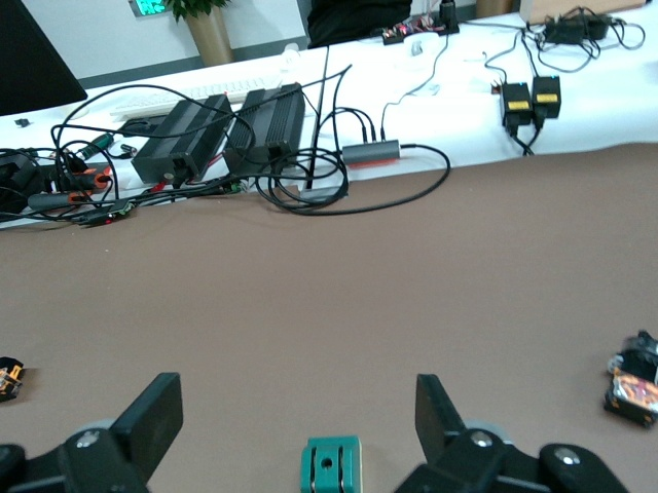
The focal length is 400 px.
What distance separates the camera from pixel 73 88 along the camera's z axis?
0.704 metres

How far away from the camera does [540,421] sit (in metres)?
0.341

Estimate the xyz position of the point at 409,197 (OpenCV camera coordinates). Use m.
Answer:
(0.113, -0.077, 0.578)

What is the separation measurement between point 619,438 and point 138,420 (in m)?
0.371

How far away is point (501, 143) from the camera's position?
655 millimetres

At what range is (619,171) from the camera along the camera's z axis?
542mm

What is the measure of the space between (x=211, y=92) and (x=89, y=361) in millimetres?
708

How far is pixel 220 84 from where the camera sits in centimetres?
101.9

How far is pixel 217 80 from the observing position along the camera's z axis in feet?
3.593

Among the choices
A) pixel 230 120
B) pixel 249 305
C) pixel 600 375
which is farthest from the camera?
pixel 230 120

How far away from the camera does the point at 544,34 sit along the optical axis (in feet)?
2.968

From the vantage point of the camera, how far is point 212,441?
0.381 meters

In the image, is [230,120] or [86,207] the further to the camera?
[230,120]

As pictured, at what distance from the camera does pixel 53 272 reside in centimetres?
61.0

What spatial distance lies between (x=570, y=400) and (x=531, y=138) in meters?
0.454

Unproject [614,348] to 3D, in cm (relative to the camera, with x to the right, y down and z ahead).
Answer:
(26.7, 9.2, 37.3)

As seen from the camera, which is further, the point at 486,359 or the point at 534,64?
the point at 534,64

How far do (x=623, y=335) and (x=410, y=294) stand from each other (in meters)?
0.209

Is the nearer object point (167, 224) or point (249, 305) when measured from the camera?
point (249, 305)

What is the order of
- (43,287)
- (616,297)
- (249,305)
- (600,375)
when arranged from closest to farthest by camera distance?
1. (600,375)
2. (616,297)
3. (249,305)
4. (43,287)

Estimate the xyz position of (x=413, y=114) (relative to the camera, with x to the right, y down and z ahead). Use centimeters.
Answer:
(16.0, -26.7, 77.7)

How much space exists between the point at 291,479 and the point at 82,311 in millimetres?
379

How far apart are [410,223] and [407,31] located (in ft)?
2.464
